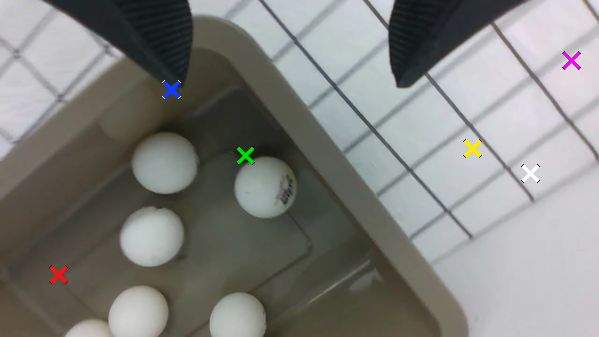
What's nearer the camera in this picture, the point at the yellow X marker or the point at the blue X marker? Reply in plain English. I'd say the point at the blue X marker.
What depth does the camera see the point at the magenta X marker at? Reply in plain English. It's 26.1cm away.
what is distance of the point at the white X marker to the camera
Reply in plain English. Close to 28.2cm.
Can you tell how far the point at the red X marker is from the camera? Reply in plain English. It's 31.8cm away.
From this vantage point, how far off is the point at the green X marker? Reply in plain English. The point at the green X marker sits about 28.6cm away.
